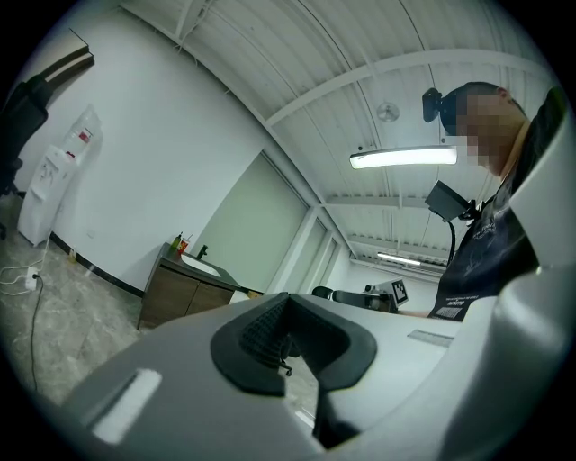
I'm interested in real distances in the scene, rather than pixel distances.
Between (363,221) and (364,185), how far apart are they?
120.2cm

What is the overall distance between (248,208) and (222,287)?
1167 mm

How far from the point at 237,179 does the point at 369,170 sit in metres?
1.90

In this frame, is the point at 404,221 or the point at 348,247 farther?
the point at 348,247

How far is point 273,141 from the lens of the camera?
6.244 ft

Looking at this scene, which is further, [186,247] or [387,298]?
[186,247]

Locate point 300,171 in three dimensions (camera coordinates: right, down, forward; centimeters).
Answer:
(22.4, -95.8, 221.7)

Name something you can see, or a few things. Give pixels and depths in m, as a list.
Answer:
- cabinet (183,300): 0.891 m

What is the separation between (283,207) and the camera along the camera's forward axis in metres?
2.43

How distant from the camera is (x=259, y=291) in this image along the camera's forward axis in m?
2.25

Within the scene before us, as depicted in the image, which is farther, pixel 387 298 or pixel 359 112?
pixel 359 112

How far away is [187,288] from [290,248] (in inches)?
76.66

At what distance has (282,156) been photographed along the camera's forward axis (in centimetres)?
205.0

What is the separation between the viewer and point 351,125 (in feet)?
4.33

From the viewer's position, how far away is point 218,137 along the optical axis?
1366 mm

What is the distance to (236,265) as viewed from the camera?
1896 mm

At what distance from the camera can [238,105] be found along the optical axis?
143.3 centimetres

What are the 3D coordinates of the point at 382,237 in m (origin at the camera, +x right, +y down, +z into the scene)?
(2.525, 0.263, 3.131)
